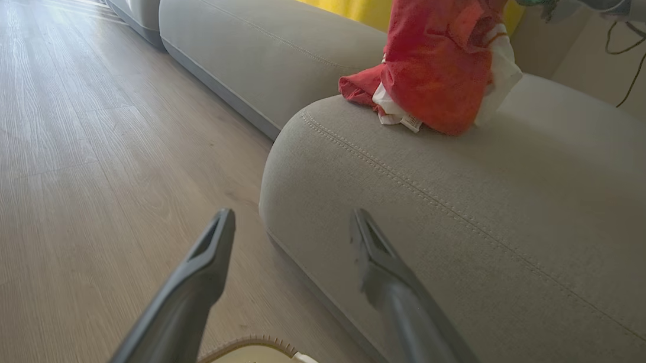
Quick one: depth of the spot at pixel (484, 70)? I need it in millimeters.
Somewhere near 347 mm.

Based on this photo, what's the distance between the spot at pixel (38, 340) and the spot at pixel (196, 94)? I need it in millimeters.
About 982 mm, straight-line.

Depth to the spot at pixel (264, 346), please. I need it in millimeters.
Around 337 mm.

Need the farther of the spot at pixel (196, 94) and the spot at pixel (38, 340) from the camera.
Looks like the spot at pixel (196, 94).

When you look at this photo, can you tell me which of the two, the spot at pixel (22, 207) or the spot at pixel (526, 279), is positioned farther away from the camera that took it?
The spot at pixel (22, 207) is deeper.

